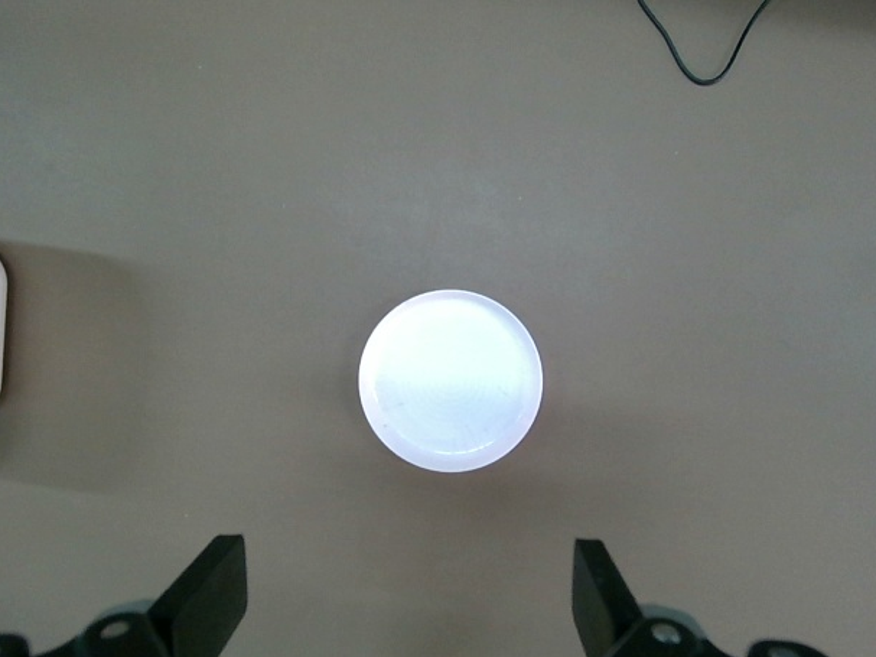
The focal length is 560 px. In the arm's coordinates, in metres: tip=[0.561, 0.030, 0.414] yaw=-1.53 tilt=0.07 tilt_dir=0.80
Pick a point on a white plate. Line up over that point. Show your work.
White plate: at (449, 374)
Spot straight below the gripper: (456, 380)
Gap right in the picture ≈ -0.008 m
Gap up in the picture ≈ 0.006 m
Picture right, in the arm's axes = (cos(yaw), sin(yaw)) = (cos(-1.53), sin(-1.53)) = (0.041, -0.999)
Picture up, in the arm's axes = (-sin(yaw), cos(yaw)) = (0.999, 0.041)
Move = gap right · picture right + gap up · picture up = -0.008 · (0.041, -0.999) + 0.006 · (0.999, 0.041) = (0.006, 0.008) m
Goal = tip + move = (0.561, 0.030) + (0.006, 0.008) = (0.567, 0.038) m
Distance to move = √(0.006² + 0.008²) = 0.010 m
Lined up to begin with (within 0.02 m)? 0.010 < 0.02, so yes
